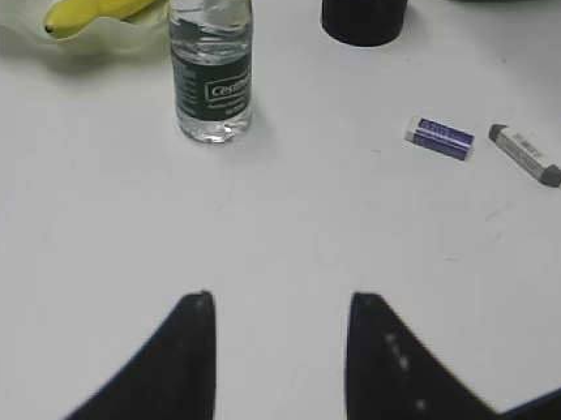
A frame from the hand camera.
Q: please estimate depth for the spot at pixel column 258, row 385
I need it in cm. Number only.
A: 37.7
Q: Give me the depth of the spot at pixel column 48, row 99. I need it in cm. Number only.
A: 51.5
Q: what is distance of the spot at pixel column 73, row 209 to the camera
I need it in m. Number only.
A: 0.447
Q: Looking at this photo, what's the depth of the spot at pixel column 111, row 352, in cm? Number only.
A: 38.4
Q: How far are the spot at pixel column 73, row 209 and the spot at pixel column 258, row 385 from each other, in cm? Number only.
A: 18.1
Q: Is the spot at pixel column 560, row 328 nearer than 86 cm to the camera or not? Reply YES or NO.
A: YES
